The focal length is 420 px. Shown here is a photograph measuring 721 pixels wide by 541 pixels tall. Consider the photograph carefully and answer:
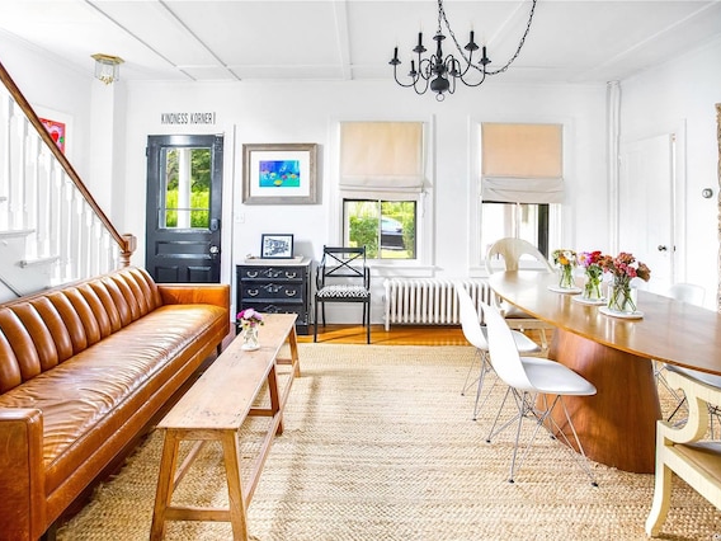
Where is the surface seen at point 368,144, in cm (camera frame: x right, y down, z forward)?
(9, -145, 482)

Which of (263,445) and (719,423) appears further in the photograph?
(719,423)

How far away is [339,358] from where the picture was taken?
12.1ft

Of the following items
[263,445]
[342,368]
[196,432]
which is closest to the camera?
[196,432]

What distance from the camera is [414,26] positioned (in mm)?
3521

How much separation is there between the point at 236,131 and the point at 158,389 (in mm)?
3501

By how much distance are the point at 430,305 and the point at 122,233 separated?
3.70 meters

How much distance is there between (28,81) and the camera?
396 centimetres

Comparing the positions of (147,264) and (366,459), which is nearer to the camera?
(366,459)

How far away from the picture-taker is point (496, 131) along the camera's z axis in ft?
16.0

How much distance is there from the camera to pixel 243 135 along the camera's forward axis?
16.0 feet

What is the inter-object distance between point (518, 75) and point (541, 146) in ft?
2.73

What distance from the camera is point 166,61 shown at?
426 cm

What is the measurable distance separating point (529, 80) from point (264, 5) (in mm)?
3099

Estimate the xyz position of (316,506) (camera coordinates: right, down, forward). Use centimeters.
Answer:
(-19, 100, 178)

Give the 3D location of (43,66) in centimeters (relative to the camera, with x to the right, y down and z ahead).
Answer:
(-316, -203, 411)

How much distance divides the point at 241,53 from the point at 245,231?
1.87m

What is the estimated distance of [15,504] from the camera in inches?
49.5

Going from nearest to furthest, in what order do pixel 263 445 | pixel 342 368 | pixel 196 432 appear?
pixel 196 432
pixel 263 445
pixel 342 368

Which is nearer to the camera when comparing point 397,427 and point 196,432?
point 196,432

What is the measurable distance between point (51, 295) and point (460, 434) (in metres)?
2.50

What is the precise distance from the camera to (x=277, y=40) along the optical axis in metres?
3.81

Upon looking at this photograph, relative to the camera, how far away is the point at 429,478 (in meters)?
2.00
